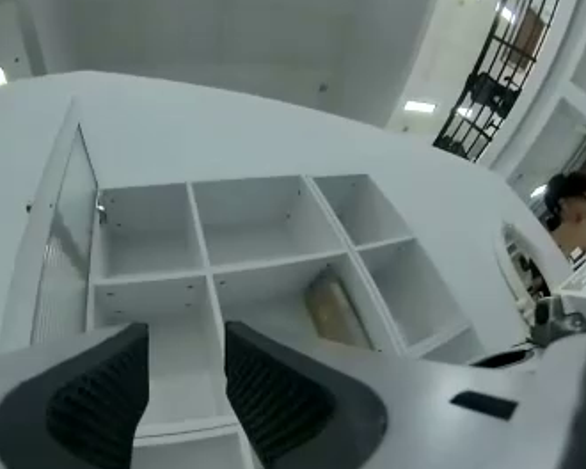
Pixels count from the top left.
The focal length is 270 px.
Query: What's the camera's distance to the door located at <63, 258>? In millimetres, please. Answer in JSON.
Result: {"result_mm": 329}
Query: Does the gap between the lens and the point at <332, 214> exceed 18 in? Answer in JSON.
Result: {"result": true}
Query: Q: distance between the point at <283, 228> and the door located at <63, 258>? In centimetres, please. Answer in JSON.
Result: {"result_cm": 84.0}
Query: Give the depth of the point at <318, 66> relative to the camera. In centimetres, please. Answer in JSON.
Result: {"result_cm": 500.6}
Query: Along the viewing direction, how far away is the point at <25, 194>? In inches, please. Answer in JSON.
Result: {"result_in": 29.5}
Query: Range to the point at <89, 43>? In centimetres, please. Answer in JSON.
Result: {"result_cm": 279.6}
